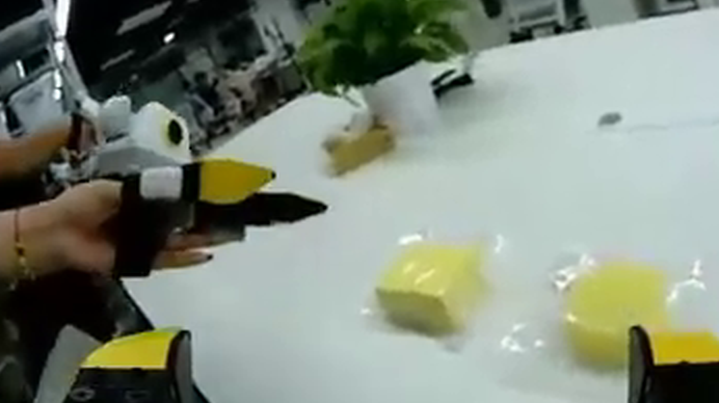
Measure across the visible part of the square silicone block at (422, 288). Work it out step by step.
True size ≈ 10.1 cm
Edge pixels: (377, 286), (485, 291)
Size in the image = √((485 - 377)² + (291 - 286)²) = 108 px
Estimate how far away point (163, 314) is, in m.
0.58
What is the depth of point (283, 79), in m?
5.47
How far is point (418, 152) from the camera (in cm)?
78.7
